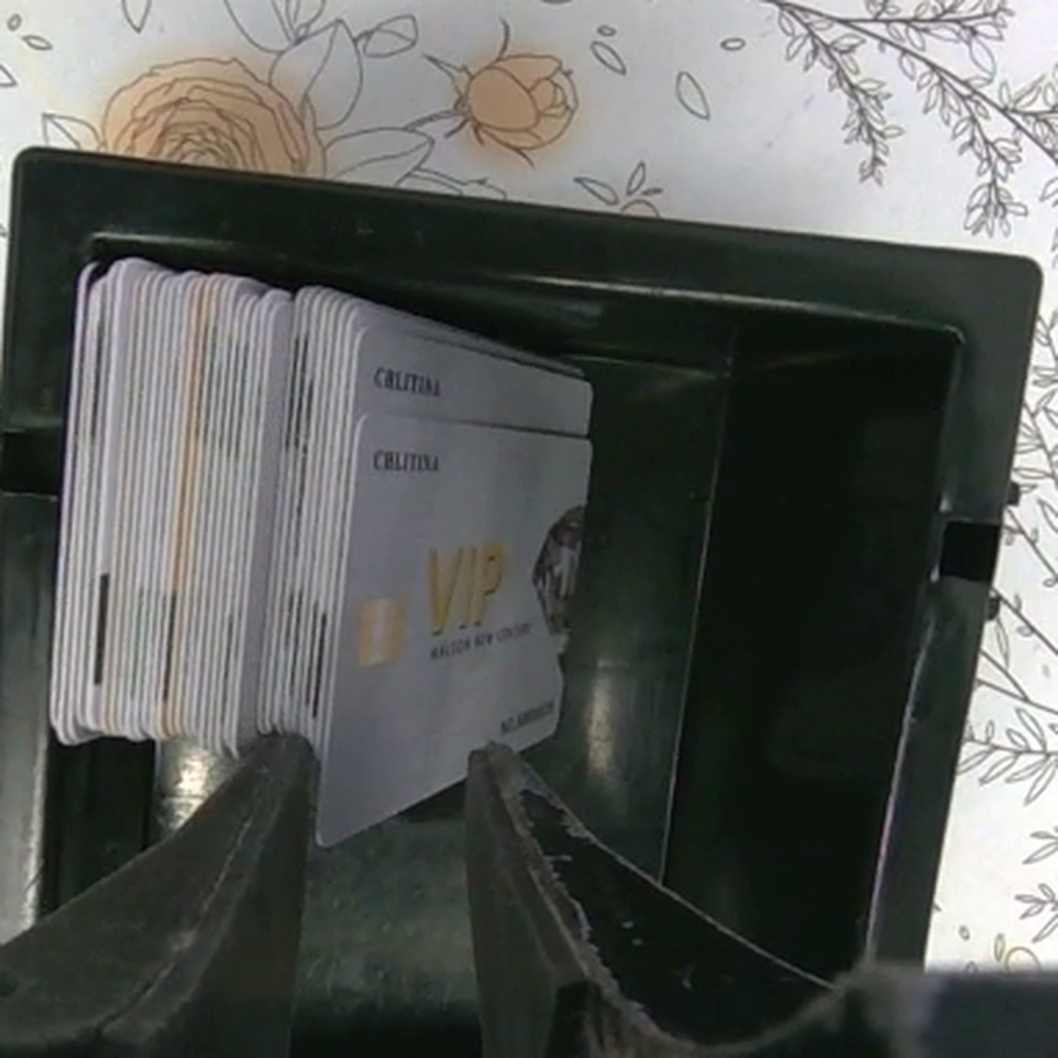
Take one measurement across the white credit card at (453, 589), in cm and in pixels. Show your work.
Physical span ≈ 5.2 cm
Edges: (428, 795), (474, 426)
Span in pixels = √((474 - 428)² + (795 - 426)²) = 372 px
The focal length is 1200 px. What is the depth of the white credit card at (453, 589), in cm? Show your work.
Distance from the camera = focal length × physical span / span in pixels = 1200 × 5.2 / 372 = 16.8 cm
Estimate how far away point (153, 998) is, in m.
0.07
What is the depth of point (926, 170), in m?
0.21
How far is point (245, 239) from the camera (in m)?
0.13
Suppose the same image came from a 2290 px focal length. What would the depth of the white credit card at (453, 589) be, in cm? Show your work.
Distance from the camera = focal length × physical span / span in pixels = 2290 × 5.2 / 372 = 32.0 cm
